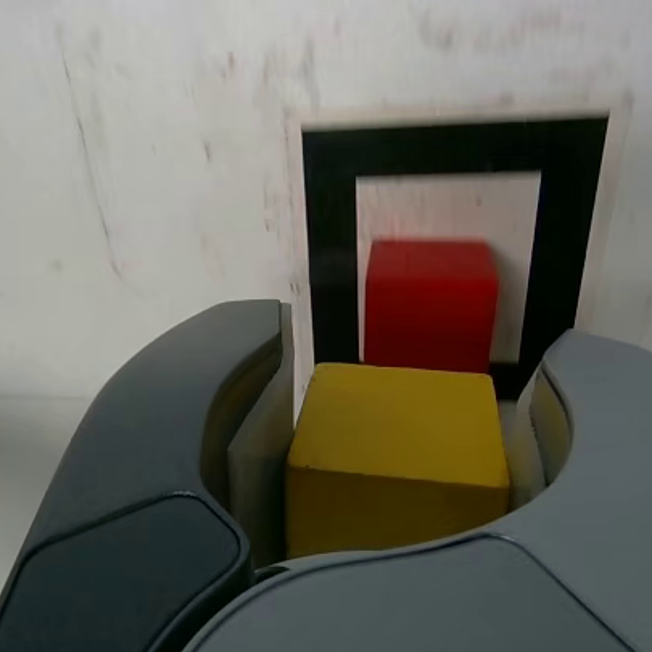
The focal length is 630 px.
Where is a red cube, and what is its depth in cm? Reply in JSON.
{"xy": [432, 290], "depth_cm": 18.4}
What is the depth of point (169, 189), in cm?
23.0
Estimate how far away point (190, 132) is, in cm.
21.8
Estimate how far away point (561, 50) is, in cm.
18.7
